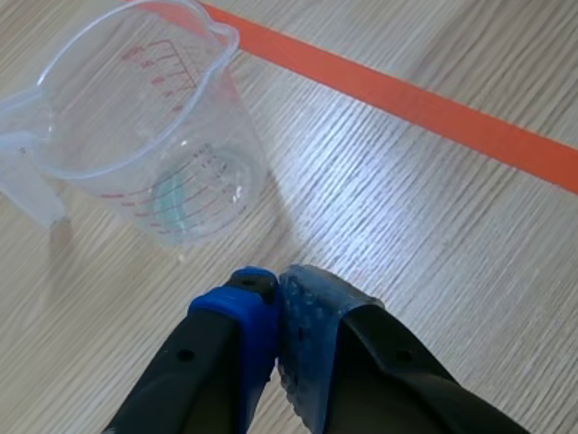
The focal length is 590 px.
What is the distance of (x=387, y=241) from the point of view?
268mm

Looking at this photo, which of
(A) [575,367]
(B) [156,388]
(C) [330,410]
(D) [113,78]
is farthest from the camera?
(D) [113,78]

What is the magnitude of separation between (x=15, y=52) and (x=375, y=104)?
0.27 metres

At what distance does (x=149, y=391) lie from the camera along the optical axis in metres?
0.08

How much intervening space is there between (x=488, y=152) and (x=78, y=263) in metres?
0.21

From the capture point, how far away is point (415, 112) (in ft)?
0.98

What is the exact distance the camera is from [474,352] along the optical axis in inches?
9.20

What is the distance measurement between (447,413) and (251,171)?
217 millimetres

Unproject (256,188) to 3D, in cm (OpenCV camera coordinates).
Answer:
(-1.7, -1.4, 29.4)

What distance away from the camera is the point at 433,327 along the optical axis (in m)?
0.24

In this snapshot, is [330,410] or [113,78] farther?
[113,78]

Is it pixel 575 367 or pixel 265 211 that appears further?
pixel 265 211

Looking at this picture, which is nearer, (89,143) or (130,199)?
(130,199)

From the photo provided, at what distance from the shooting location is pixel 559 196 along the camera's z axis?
25.8cm

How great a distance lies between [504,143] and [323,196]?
0.278 feet

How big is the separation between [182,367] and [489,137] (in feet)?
0.76

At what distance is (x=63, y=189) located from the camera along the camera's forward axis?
1.104 ft

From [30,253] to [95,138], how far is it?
0.08m

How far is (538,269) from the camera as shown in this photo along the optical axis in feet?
0.80

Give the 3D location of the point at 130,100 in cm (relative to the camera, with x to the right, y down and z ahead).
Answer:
(-7.8, -5.7, 28.7)

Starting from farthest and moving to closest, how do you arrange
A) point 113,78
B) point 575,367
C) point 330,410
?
point 113,78 > point 575,367 > point 330,410

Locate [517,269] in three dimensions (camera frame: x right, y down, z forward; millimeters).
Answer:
(93, 22, 247)

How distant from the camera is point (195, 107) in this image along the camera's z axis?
214mm
